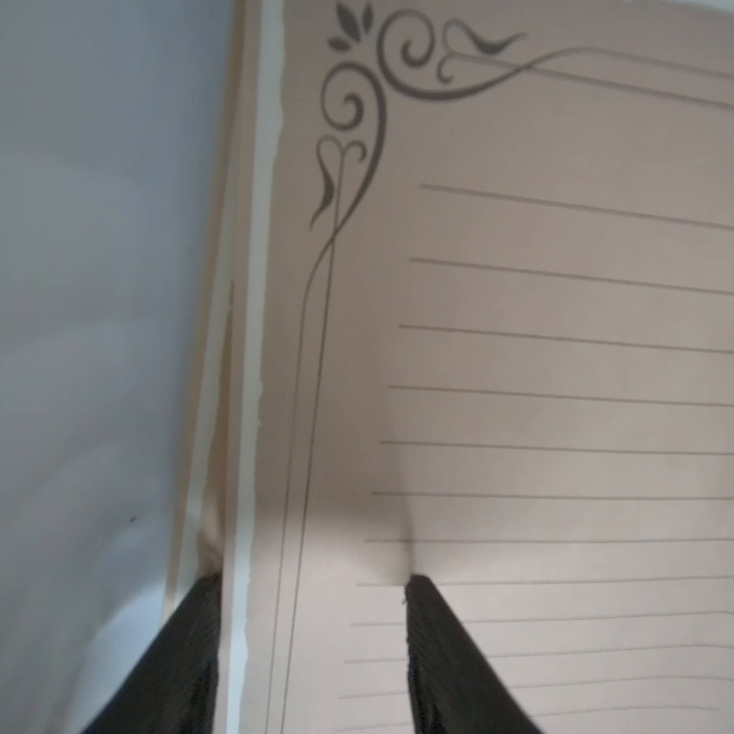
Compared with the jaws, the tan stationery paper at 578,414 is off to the right.
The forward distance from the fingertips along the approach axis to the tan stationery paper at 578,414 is 0.014 metres.
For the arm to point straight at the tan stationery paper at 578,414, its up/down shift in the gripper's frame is 0.038 metres up.
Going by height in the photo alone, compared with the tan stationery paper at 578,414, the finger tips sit lower.
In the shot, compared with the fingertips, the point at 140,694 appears lower.
